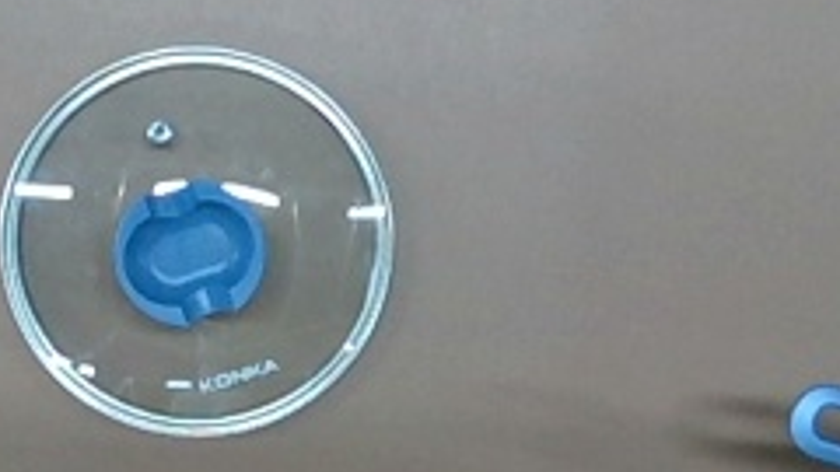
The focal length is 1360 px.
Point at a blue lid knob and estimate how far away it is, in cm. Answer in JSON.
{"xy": [190, 242], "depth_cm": 55.0}
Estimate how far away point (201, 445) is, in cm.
61.2
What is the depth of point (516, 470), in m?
0.62
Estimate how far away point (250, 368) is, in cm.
60.8
